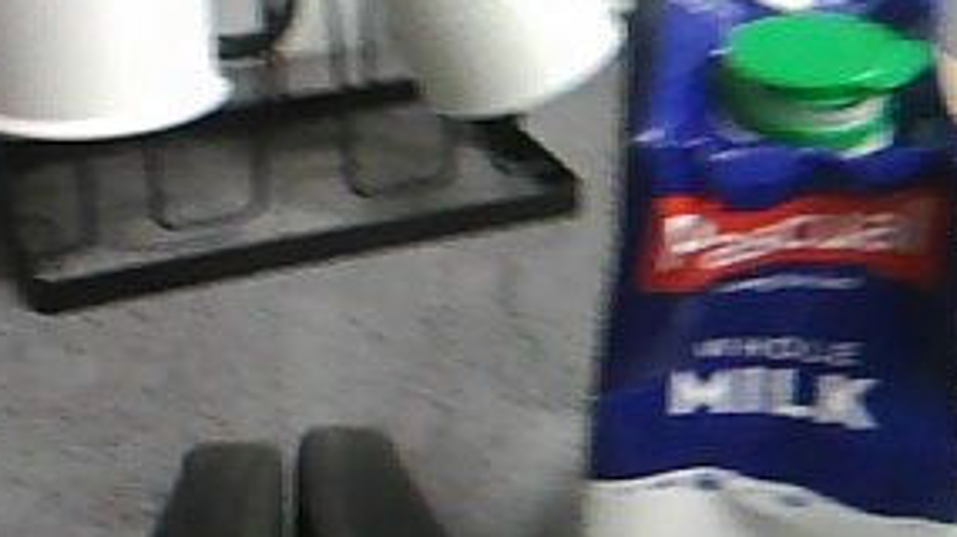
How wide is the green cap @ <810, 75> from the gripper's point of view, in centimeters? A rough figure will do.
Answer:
3 cm
